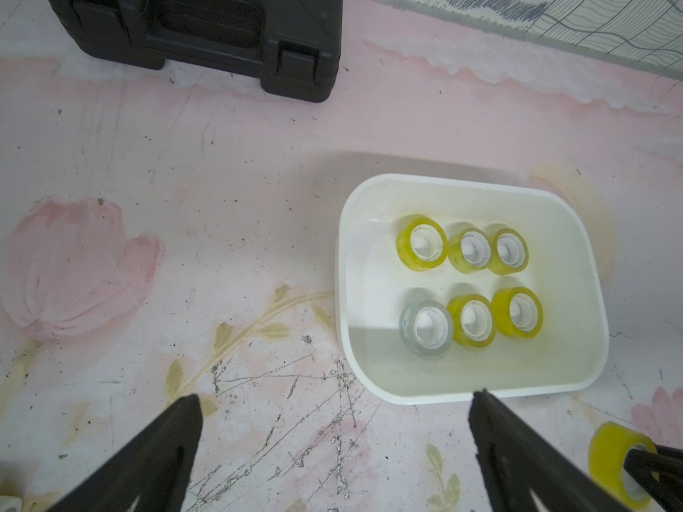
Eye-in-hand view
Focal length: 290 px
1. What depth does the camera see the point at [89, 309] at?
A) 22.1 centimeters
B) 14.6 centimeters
A) 22.1 centimeters
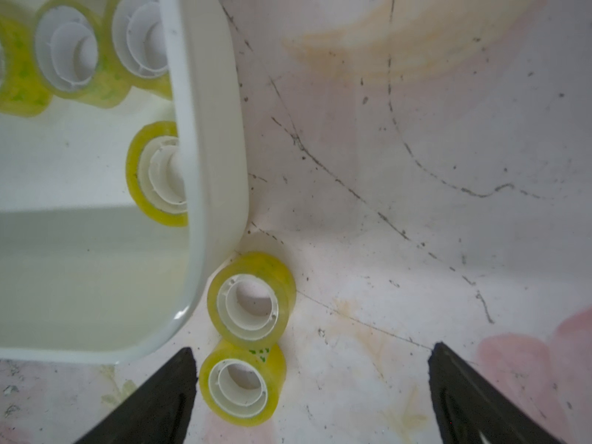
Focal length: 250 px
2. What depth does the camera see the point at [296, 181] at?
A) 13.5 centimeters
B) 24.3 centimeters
A) 13.5 centimeters
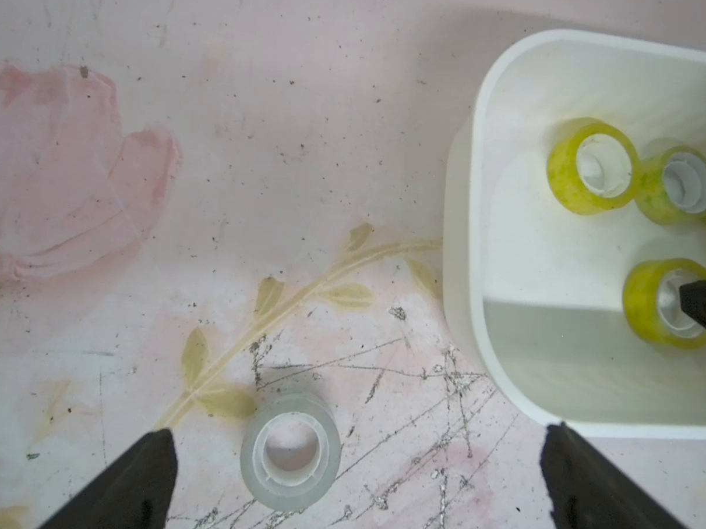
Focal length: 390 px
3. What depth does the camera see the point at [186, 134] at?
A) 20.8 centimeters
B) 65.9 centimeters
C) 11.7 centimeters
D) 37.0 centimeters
A) 20.8 centimeters
